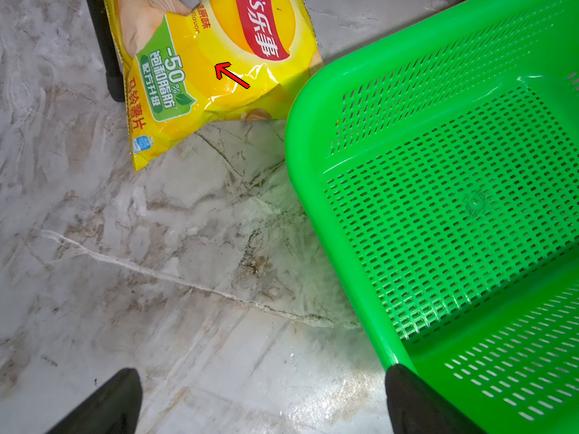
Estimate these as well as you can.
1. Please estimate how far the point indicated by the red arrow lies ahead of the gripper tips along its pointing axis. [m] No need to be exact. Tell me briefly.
0.17 metres more.
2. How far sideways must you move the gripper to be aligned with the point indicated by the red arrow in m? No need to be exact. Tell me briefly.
0.03 metres left, roughly.
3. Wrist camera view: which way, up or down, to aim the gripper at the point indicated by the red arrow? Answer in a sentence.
Go up to aim at the point indicated by the red arrow.
